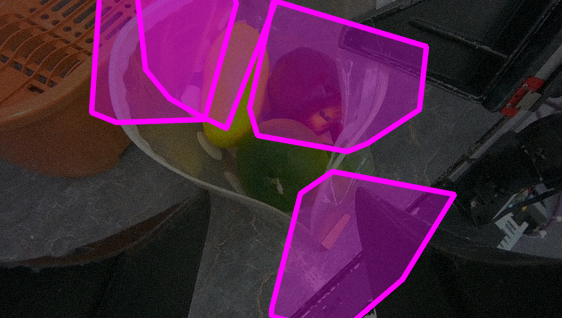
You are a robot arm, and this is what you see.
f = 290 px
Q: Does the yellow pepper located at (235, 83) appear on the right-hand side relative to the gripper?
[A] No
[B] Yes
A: [A]
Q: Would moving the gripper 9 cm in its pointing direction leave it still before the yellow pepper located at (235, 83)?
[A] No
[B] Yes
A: [B]
